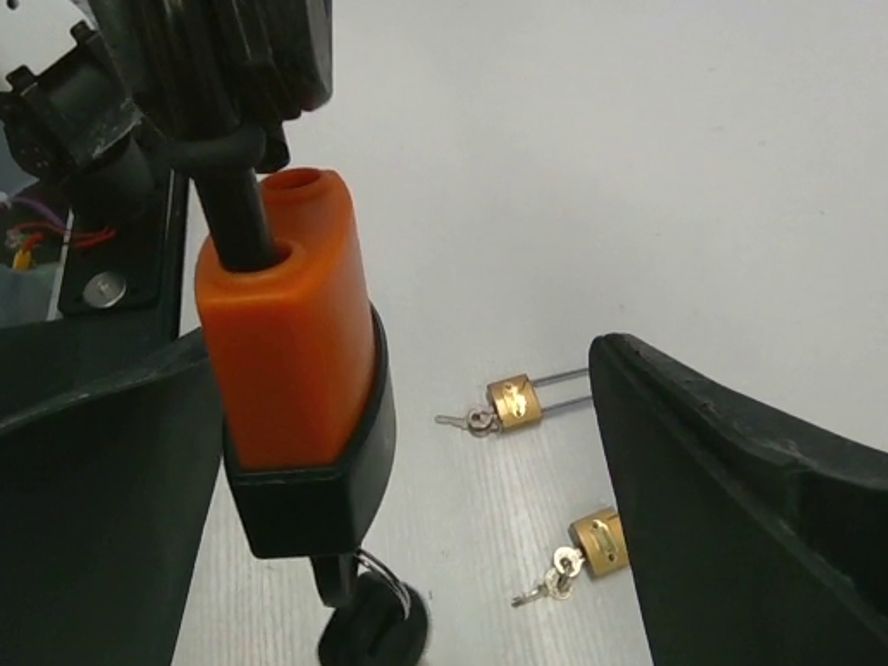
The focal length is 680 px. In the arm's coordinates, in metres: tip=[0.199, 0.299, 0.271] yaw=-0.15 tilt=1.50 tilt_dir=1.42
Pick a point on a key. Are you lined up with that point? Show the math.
Key: pixel (481, 422)
Where the gripper would land if lowered straight down: (437, 580)
Gap right in the image ~ 0.027 m
Gap up in the image ~ 0.087 m
Image right, in the arm's axes = (cos(yaw), sin(yaw)) = (cos(-0.15), sin(-0.15)) = (0.989, -0.149)
Image up, in the arm's axes = (-sin(yaw), cos(yaw)) = (0.149, 0.989)
Move = gap right * image right + gap up * image up = 0.027 * (0.989, -0.149) + 0.087 * (0.149, 0.989) = (0.040, 0.082) m
Goal = tip + move = (0.199, 0.299) + (0.040, 0.082) = (0.239, 0.381) m
Length of the move = sqrt(0.040**2 + 0.082**2) = 0.091 m
Lined up (within 0.02 m)? 0.091 >= 0.02, so no
